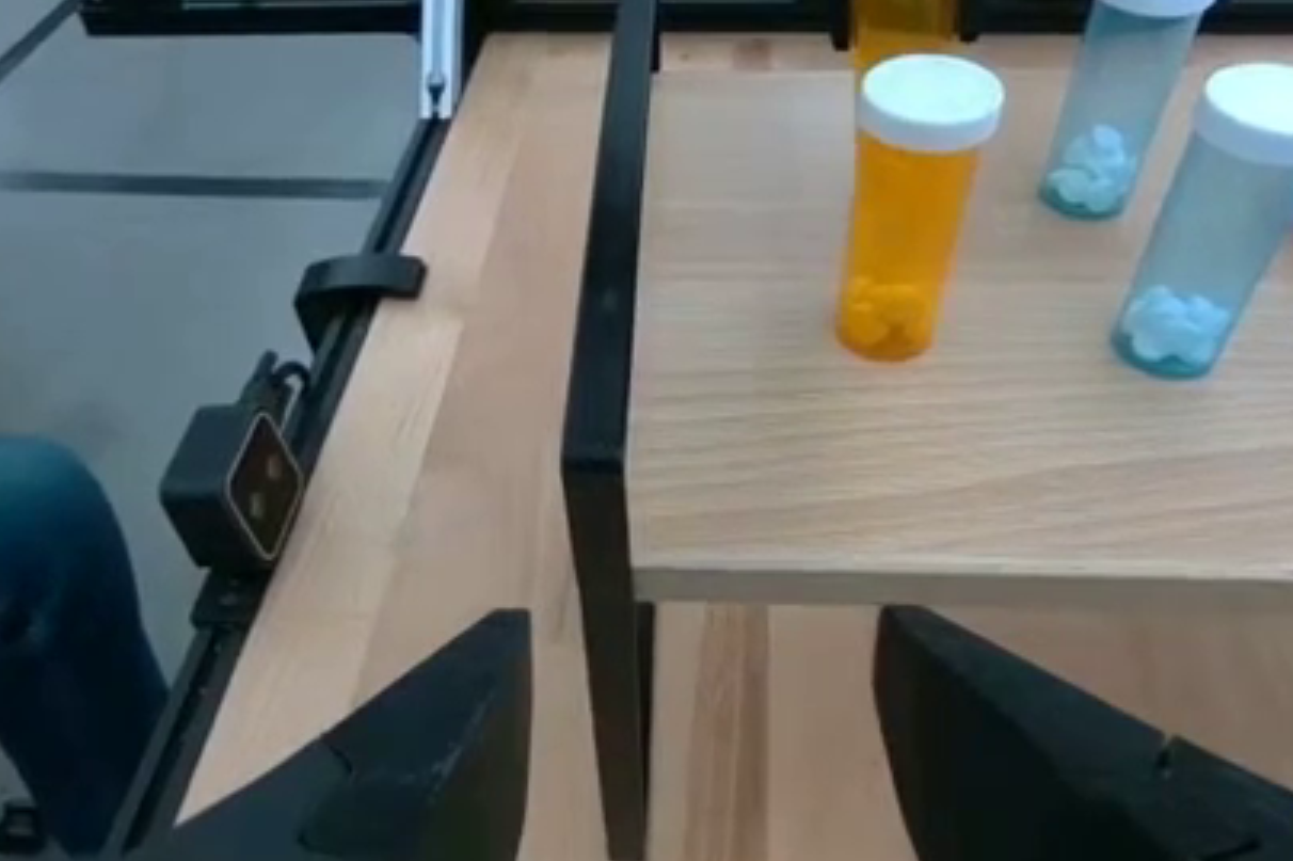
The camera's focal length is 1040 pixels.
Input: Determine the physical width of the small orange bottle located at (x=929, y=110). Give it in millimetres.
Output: That'd be about 22 millimetres.
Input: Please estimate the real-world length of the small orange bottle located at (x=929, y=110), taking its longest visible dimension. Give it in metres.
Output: around 0.064 metres
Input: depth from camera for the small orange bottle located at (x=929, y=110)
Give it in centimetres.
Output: Approximately 19.3 centimetres.
